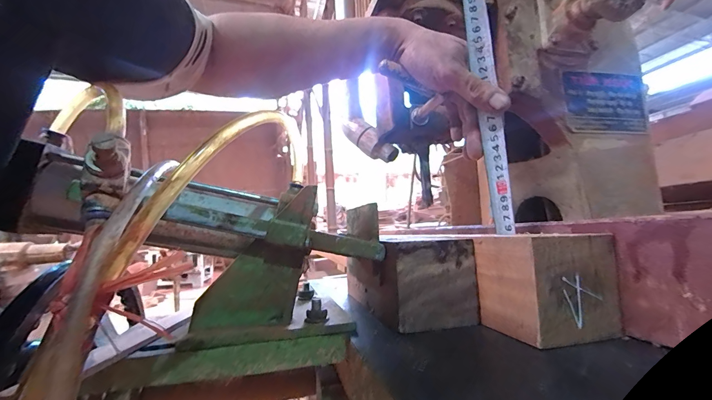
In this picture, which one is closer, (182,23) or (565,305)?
(565,305)

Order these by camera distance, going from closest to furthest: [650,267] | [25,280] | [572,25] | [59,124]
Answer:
[650,267] < [59,124] < [572,25] < [25,280]

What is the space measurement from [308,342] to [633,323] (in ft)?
0.79

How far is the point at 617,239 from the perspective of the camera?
237 mm

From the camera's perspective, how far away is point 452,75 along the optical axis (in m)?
0.30

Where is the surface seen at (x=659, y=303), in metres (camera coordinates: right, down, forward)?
(0.203, 0.069, 0.211)

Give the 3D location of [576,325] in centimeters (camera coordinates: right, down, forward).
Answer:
(15.5, 8.9, 22.3)

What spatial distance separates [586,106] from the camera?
0.46m

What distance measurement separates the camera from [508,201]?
0.31 metres

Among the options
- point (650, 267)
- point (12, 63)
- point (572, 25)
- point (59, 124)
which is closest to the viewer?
point (12, 63)

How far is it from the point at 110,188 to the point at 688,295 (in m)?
0.35

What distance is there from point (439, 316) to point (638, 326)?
136mm

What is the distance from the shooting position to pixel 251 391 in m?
0.36

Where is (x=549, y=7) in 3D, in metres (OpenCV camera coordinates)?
(0.274, -0.273, 0.448)

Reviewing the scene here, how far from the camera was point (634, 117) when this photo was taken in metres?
0.48

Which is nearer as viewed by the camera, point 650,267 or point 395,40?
point 650,267

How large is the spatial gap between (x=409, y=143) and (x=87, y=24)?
15.30 inches

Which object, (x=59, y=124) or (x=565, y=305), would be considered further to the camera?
(x=59, y=124)

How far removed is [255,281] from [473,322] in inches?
7.56

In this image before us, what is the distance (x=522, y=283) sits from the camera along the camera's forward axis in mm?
229

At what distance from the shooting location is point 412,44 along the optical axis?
32.1 cm

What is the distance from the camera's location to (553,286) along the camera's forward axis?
0.22 m

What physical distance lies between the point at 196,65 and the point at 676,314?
1.398 feet
